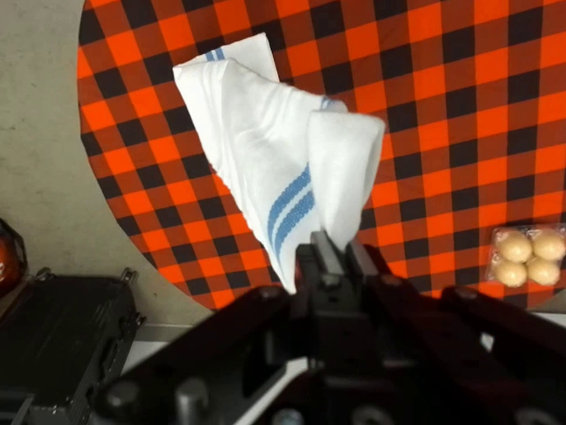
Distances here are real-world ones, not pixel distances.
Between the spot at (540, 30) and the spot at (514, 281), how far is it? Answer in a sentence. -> It comes to 0.383 m.
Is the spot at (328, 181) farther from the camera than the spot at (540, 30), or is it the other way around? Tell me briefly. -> The spot at (540, 30), I'd say.
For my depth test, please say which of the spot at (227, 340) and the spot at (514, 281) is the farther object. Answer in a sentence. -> The spot at (514, 281) is further.
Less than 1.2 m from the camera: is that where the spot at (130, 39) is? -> Yes.
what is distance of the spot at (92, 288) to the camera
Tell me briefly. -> Roughly 1.731 m.
